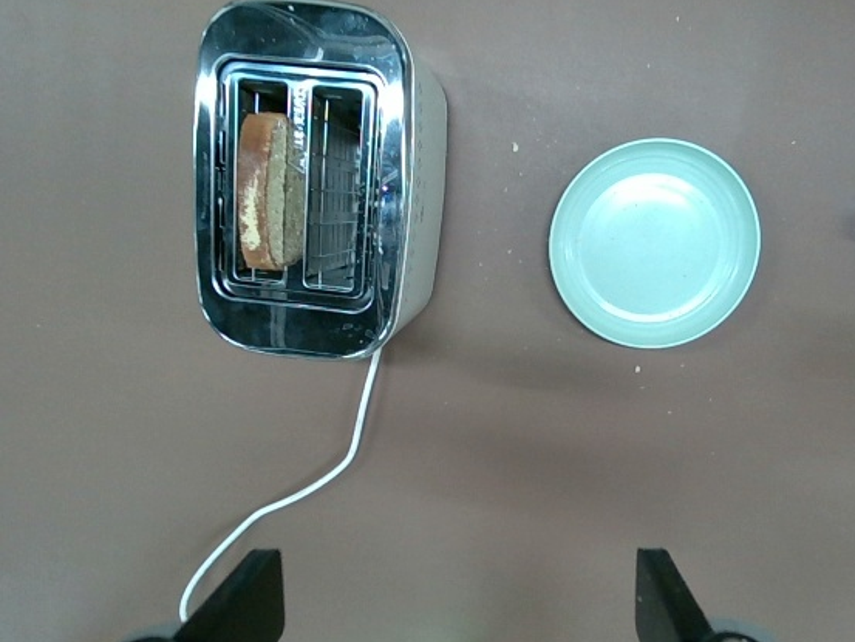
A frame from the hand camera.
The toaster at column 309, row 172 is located 33.3 cm from the end effector's fingertips.
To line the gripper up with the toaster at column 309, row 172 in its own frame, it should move 12.4 cm to the left and 15.3 cm up.
